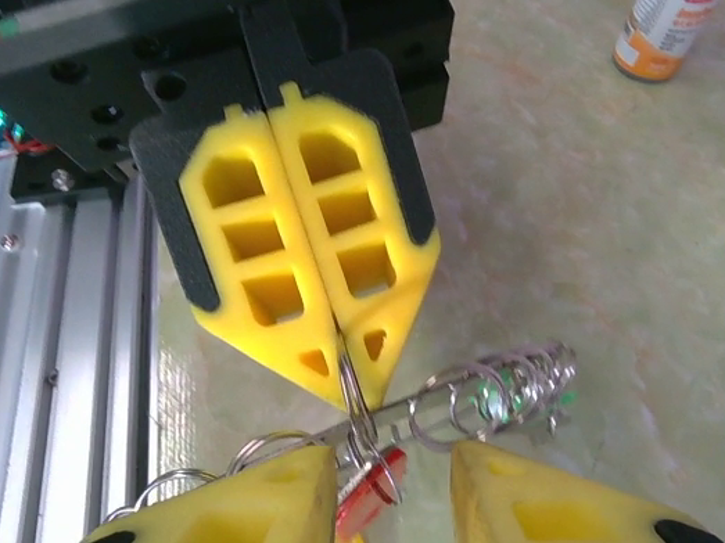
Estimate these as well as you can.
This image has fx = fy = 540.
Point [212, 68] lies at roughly 4 inches from the camera.
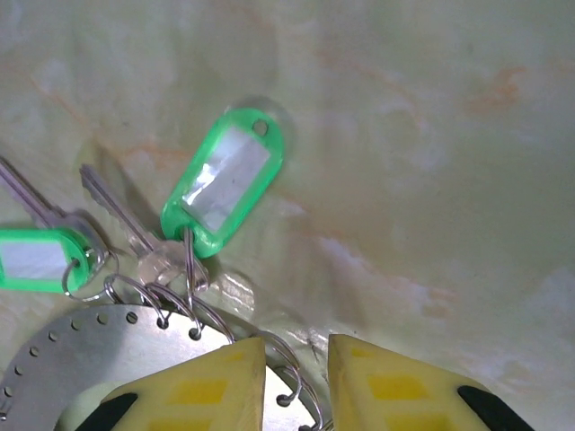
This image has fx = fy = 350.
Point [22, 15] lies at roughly 4 inches from the camera.
